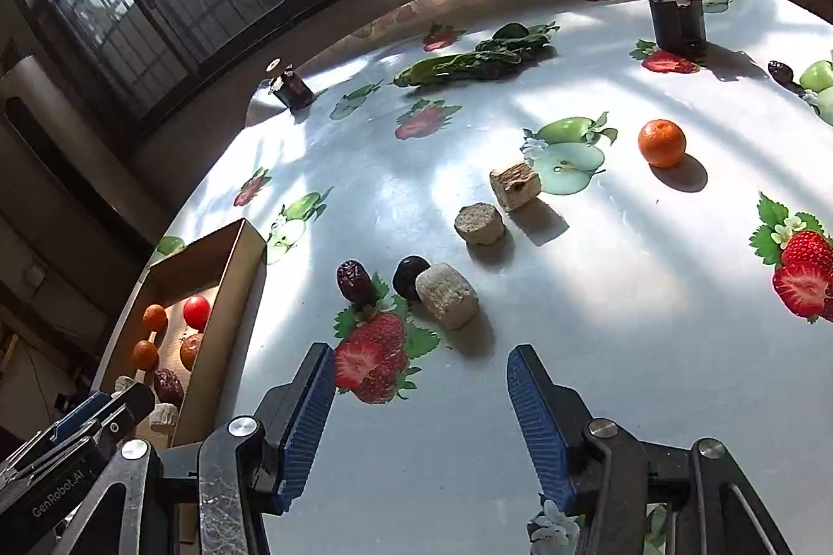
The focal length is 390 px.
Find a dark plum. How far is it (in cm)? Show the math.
Pixel: (410, 275)
Opposite edges: (404, 298), (415, 255)
Span in the image = sqrt((415 - 404)^2 + (298 - 255)^2) = 44 px
Actual span: about 2.7 cm
Depth = focal length * actual span / span in the image = 390 * 2.7 / 44 = 23.9 cm
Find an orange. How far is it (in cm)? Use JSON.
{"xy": [661, 142], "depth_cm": 20.1}
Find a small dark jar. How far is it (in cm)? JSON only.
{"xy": [294, 90], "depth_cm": 64.4}
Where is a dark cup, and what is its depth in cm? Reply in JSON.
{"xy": [676, 21], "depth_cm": 25.6}
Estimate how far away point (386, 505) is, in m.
0.16
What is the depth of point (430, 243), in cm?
26.8
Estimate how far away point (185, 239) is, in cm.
49.7
